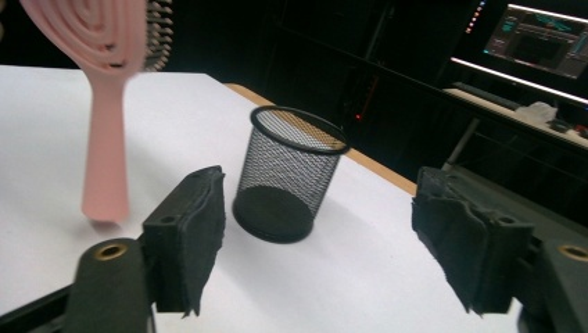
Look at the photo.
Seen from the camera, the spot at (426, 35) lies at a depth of 1453 millimetres.
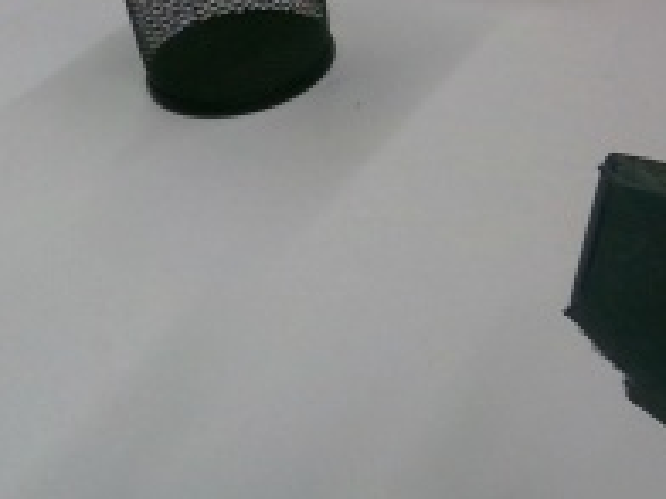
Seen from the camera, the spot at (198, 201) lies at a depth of 258 millimetres.
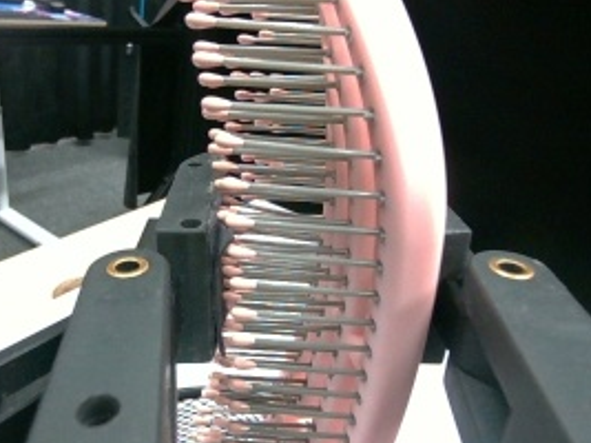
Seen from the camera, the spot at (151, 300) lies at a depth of 68 millimetres.
